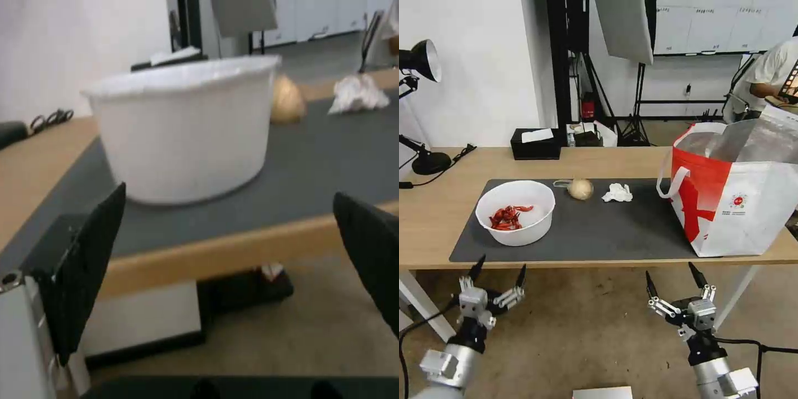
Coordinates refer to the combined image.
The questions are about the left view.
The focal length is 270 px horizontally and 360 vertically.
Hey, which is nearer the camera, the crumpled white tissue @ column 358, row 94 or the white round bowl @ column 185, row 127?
The white round bowl is closer to the camera.
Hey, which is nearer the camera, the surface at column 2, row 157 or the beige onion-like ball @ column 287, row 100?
The beige onion-like ball @ column 287, row 100 is closer to the camera.
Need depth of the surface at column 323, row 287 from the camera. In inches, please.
I'd estimate 51.4in.
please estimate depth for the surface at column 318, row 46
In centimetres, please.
The depth is 296.6cm.
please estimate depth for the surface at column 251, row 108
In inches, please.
Depth: 10.2in.
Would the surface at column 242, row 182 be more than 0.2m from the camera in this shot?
Yes.
